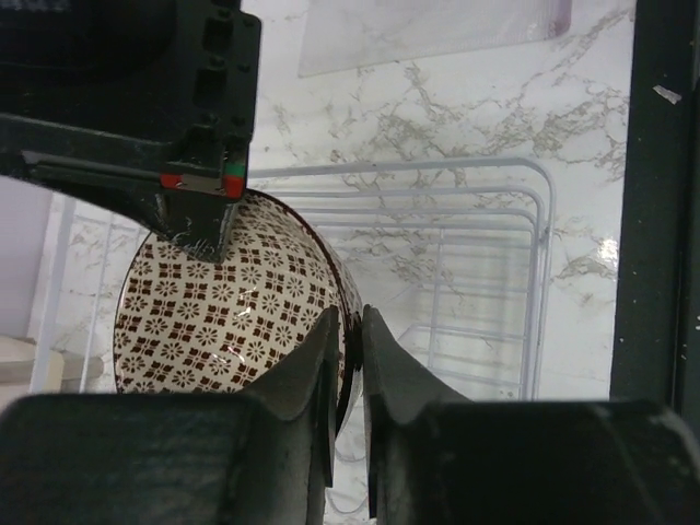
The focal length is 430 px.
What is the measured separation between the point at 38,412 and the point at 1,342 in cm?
61.9

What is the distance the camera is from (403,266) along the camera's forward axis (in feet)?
1.13

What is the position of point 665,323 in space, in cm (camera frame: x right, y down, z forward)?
(18.9, 3.6, 25.9)

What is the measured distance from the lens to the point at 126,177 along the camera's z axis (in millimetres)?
107

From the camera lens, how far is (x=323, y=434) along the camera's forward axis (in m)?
0.10

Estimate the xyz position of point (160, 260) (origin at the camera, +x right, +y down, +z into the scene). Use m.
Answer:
(-0.085, -0.001, 0.185)

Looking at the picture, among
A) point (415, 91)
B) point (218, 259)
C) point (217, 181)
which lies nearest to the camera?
point (217, 181)

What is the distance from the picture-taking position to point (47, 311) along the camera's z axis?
0.56 metres

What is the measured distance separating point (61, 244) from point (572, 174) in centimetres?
59.1

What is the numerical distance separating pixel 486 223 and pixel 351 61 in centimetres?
20.2

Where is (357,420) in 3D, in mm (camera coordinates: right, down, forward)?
(1, 126, 344)

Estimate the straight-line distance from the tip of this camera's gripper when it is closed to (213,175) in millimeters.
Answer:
69

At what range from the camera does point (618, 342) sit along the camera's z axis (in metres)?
0.27

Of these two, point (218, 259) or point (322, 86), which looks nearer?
point (218, 259)

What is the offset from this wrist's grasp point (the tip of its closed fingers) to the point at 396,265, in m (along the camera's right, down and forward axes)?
(0.034, -0.018, 0.198)

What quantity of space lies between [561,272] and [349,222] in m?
0.17

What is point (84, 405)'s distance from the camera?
34 mm

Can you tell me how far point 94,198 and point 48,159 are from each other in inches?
1.74

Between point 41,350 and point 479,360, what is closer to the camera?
point 479,360

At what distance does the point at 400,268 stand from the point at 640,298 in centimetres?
16.4

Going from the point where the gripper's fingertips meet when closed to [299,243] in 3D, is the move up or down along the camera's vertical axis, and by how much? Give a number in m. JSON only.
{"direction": "up", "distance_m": 0.028}

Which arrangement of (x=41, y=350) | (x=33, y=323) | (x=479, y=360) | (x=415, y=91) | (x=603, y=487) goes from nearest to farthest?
(x=603, y=487) < (x=479, y=360) < (x=415, y=91) < (x=41, y=350) < (x=33, y=323)

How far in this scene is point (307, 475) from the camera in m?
0.07

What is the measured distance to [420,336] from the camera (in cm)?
33.1

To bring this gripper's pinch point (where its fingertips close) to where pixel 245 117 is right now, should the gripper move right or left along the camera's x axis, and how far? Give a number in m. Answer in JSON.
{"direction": "left", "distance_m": 0.028}

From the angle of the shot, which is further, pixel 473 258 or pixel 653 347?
pixel 473 258

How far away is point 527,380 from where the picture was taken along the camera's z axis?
11.36 inches
